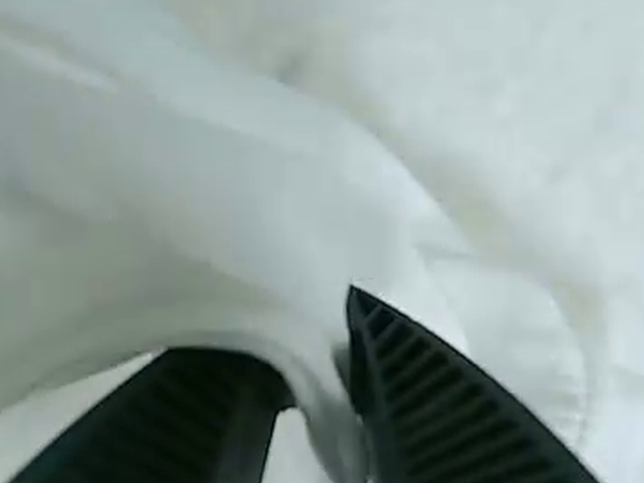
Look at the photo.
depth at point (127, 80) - 14.9 cm.
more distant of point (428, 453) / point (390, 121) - Point (390, 121).
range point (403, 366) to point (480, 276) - 7.6 cm.
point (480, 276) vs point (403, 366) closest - Point (403, 366).
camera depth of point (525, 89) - 18.3 cm.
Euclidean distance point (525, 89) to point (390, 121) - 3.2 cm.
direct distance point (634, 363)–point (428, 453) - 12.5 cm.
